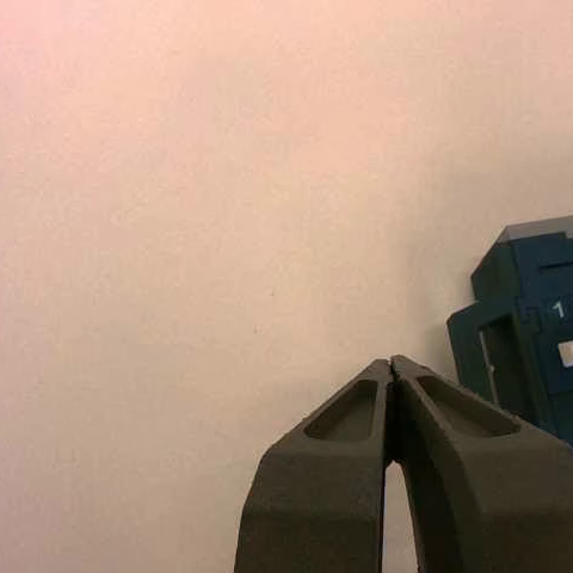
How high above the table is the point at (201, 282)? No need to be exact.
0mm
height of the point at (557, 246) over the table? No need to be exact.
87mm
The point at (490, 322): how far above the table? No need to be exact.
84mm
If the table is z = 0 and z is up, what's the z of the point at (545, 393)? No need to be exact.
87mm
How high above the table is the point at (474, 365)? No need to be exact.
85mm
